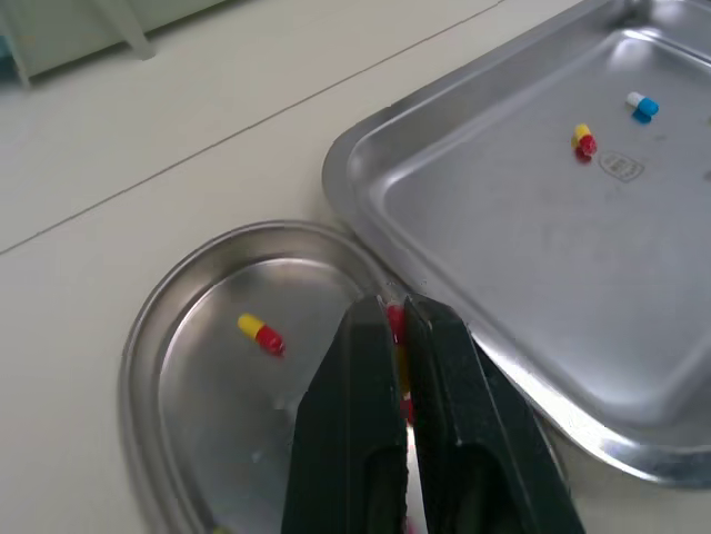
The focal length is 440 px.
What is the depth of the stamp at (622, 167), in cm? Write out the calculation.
Real size ~ 2.3 cm
Edge pixels: (598, 157), (638, 175)
Size in the image = sqrt((638 - 598)**2 + (175 - 157)**2) = 44 px
Distance = focal length * real size / size in the image = 440 * 2.3 / 44 = 23.0 cm
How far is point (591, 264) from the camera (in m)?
0.21
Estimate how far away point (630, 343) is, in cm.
18.7
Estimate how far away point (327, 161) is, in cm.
21.8
